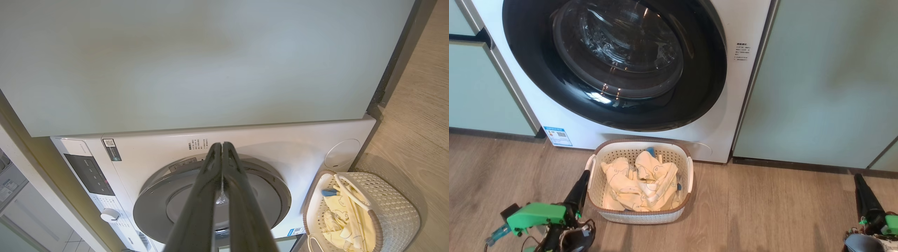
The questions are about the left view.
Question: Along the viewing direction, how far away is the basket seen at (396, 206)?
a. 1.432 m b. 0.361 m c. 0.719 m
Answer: b.

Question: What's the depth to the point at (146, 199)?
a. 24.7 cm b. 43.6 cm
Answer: b.

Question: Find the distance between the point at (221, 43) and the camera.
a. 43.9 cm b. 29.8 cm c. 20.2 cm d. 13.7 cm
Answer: b.

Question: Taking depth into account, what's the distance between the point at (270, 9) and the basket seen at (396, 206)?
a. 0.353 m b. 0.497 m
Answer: b.

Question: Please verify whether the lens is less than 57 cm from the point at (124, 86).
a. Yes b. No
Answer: a.

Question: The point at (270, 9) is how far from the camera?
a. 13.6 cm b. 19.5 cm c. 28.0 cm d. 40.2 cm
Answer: c.

